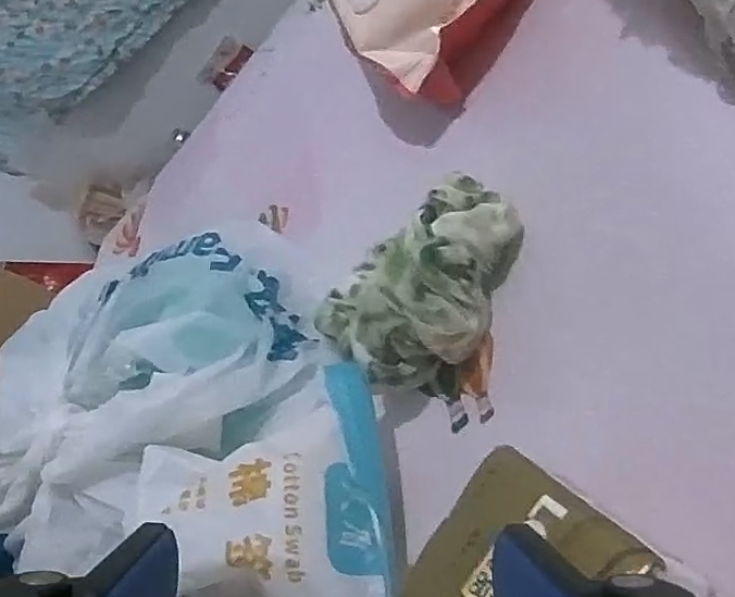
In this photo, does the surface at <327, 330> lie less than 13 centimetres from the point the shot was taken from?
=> No.
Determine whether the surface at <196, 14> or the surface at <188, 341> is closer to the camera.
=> The surface at <188, 341>.
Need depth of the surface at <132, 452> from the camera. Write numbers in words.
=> Thirty-three centimetres.
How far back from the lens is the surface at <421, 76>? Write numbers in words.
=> Thirty-eight centimetres.
